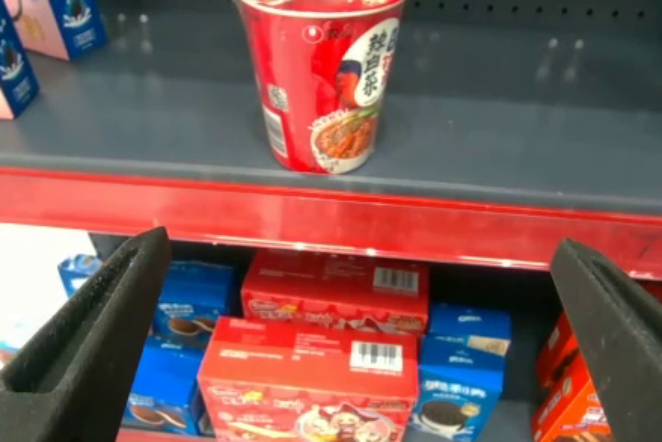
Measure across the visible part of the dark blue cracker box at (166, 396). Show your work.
Real span ≈ 11.2 cm
Opposite edges: (161, 431), (176, 344)
Span in pixels = sqrt((176 - 161)^2 + (431 - 344)^2) = 88 px
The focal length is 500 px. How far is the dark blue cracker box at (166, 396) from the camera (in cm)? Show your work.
Distance = focal length * real span / span in pixels = 500 * 11.2 / 88 = 63.6 cm
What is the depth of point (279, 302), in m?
0.607
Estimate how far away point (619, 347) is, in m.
0.098
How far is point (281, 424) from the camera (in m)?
0.589
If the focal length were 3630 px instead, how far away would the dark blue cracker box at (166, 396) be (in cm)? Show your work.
Distance = focal length * real span / span in pixels = 3630 * 11.2 / 88 = 462.0 cm
